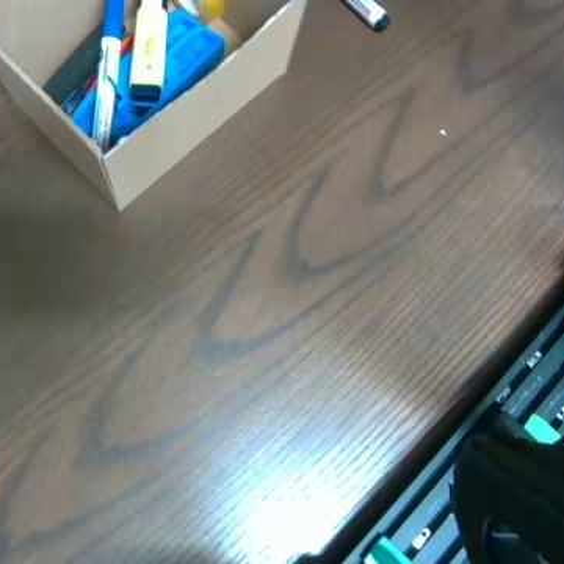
Which half of the picture would contain the marker located at (108, 68), left or right, after a flip that keeps the top and bottom edges where they are?
right
If the camera swivels sideways, in which direction, left or right, is the marker located at (108, 68) lost before it is ever centred?
right
